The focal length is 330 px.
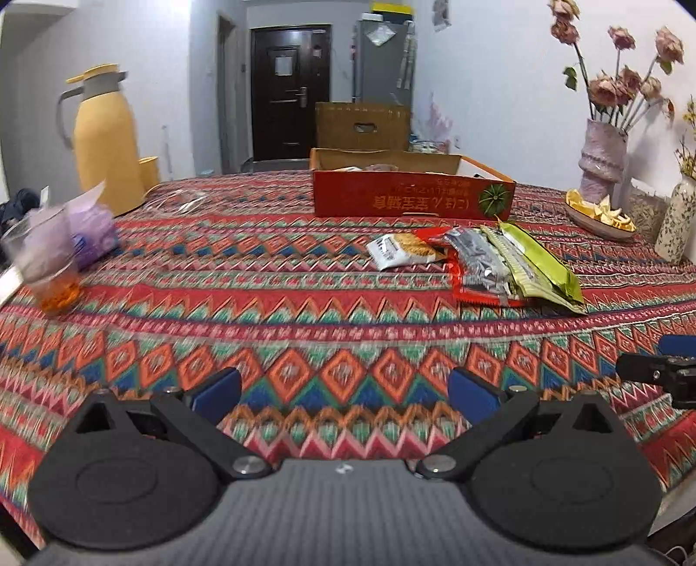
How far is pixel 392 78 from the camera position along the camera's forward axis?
2595mm

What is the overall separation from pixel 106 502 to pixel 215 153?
11.872 feet

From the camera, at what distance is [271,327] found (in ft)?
0.853

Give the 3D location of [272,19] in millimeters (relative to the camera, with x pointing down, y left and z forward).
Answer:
(-3848, 1052, 3346)

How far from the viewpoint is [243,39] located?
335.4 centimetres

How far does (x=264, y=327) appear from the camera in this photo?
0.260 meters

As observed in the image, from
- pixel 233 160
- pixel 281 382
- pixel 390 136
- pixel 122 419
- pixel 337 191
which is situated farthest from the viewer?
pixel 233 160

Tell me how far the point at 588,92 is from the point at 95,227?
103.2cm

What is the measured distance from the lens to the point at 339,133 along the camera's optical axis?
47.96 inches

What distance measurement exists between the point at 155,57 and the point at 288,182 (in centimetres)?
260.9

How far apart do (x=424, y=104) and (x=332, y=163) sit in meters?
2.298

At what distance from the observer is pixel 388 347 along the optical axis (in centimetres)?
24.3

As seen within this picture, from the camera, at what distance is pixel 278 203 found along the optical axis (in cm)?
52.2

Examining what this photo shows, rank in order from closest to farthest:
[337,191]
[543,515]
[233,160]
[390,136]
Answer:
[543,515] → [337,191] → [390,136] → [233,160]

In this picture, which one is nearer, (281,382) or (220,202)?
(281,382)

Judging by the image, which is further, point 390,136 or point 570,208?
point 390,136

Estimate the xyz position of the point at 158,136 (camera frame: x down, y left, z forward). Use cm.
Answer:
(-134.6, 164.0, 228.1)

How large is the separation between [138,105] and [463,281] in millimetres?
3093

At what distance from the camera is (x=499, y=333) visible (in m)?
0.256

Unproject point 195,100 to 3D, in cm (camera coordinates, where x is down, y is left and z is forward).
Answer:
(-166.7, 133.0, 229.2)

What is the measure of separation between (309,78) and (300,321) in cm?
481.5

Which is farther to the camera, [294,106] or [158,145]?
[294,106]

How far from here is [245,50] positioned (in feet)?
11.494
